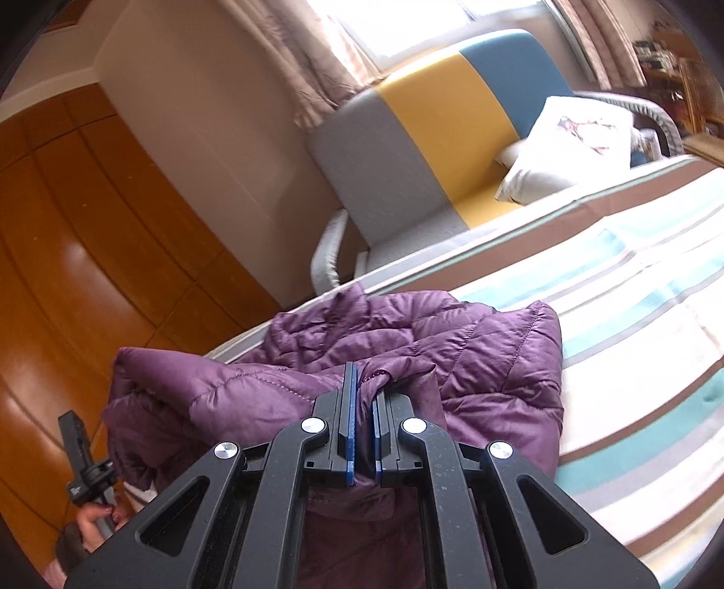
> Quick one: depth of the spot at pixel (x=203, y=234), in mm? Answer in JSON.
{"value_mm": 1437}
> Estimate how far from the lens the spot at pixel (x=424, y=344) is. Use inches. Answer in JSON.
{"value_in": 8.9}
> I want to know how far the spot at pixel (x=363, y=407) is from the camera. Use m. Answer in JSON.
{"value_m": 0.100}
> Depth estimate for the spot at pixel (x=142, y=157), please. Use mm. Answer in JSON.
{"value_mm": 1115}
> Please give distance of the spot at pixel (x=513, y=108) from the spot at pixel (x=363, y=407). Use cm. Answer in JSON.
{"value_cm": 106.0}
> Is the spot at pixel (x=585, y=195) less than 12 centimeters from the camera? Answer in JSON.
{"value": false}
